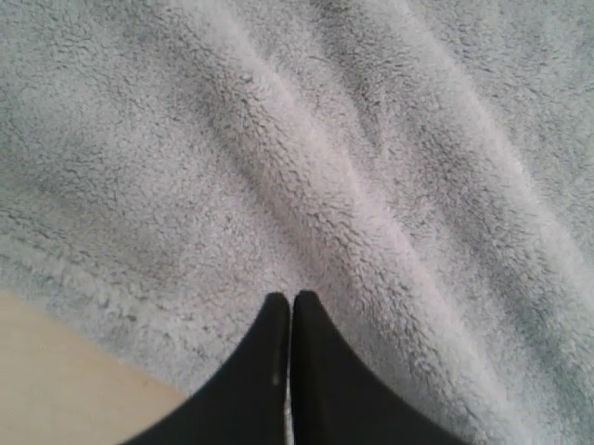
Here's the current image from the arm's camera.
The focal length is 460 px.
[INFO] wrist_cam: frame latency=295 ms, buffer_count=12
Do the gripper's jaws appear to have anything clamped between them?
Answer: No, the jaws look closed together with nothing visible between them.
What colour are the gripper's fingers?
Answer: The gripper's fingers are black.
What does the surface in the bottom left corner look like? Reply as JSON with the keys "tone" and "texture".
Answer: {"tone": "light tan", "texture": "smooth"}
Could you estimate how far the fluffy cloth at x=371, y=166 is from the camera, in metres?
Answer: 0.156 meters
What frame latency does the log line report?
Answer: The log line reports a frame latency of 295 ms.
